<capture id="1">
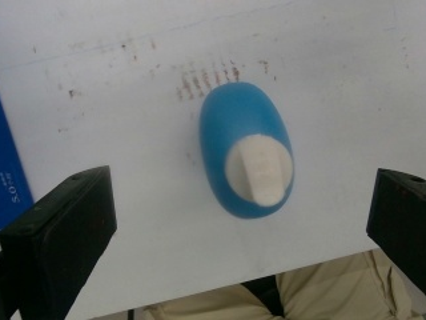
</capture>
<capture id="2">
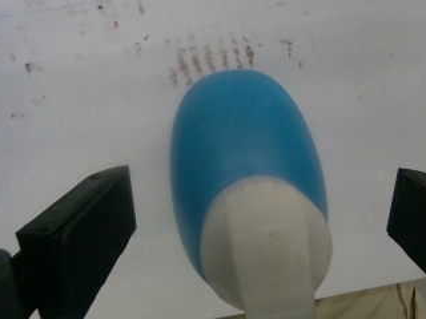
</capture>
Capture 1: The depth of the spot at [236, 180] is 5.5 inches.
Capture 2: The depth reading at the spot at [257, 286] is 2.4 inches.
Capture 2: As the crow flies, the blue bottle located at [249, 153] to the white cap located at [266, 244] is 1.1 inches.
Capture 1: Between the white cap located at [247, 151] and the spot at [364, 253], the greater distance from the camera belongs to the spot at [364, 253].
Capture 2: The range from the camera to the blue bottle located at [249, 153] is 3.2 inches.
